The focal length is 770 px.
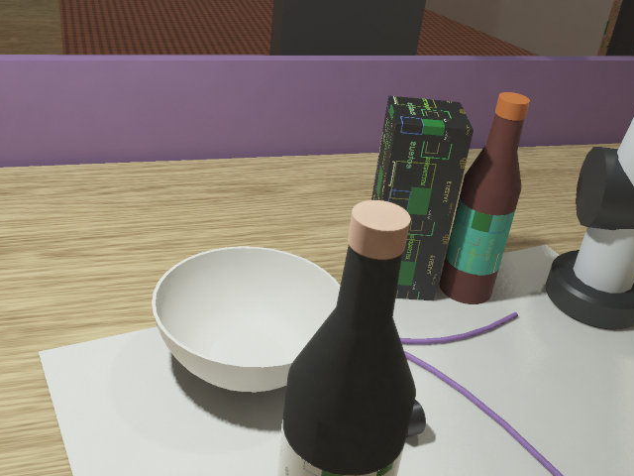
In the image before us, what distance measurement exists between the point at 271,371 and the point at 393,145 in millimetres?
253

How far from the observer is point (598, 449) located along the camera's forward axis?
0.68 m

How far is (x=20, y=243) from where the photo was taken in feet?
2.83

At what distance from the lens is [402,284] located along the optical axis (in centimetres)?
83.2

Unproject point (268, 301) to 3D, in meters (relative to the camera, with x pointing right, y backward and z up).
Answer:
(-0.049, -0.778, -0.065)

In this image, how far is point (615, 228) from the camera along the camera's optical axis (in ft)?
2.61

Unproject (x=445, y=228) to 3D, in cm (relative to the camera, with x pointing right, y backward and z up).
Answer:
(13.3, -79.6, 1.0)

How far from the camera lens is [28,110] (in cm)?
97.8

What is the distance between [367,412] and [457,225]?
1.417ft

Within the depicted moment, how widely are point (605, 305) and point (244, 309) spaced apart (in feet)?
1.26

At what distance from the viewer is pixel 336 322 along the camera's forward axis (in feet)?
1.37

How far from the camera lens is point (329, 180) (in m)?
1.06

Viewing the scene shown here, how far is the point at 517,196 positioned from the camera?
2.587 ft

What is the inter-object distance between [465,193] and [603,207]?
0.14m

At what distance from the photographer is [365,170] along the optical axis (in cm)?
110.4

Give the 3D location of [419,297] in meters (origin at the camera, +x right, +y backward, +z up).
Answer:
(0.113, -0.843, -0.066)

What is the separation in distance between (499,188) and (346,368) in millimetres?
414
